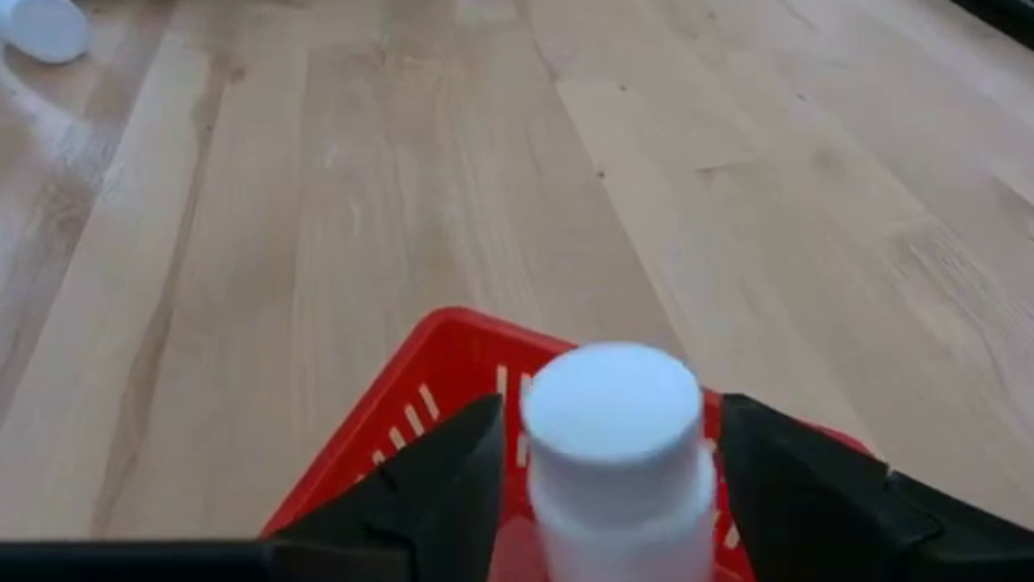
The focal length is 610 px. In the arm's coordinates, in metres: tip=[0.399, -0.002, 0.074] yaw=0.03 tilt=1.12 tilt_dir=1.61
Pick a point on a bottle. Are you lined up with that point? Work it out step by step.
Bottle: at (619, 476)
Where the gripper would land, going straight down: (609, 418)
Error right in the image ≈ 0.000 m
Error up in the image ≈ -0.018 m
Image right, in the arm's axes = (cos(yaw), sin(yaw)) = (cos(0.03), sin(0.03)) = (1.000, 0.030)
Image up, in the arm's axes = (-sin(yaw), cos(yaw)) = (-0.030, 1.000)
Move = error right × image right + error up × image up = 0.000 × (1.000, 0.030) + (-0.018) × (-0.030, 1.000) = (0.001, -0.018) m
Target = tip + move = (0.399, -0.002) + (0.001, -0.018) = (0.400, -0.020) m
Length of the move = √(0.001² + (-0.018)²) = 0.018 m
Lined up (within 0.02 m)? 0.018 < 0.02, so yes
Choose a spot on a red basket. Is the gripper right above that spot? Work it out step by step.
Red basket: at (466, 356)
Where the gripper would land, going straight down: (609, 418)
Error right in the image ≈ -0.034 m
Error up in the image ≈ 0.043 m
Image right, in the arm's axes = (cos(yaw), sin(yaw)) = (cos(0.03), sin(0.03)) = (1.000, 0.030)
Image up, in the arm's axes = (-sin(yaw), cos(yaw)) = (-0.030, 1.000)
Move = error right × image right + error up × image up = -0.034 × (1.000, 0.030) + 0.043 × (-0.030, 1.000) = (-0.035, 0.042) m
Target = tip + move = (0.399, -0.002) + (-0.035, 0.042) = (0.364, 0.040) m
Length of the move = √((-0.035)² + 0.042²) = 0.055 m
Lined up (within 0.02 m)? 0.055 ≥ 0.02, so no
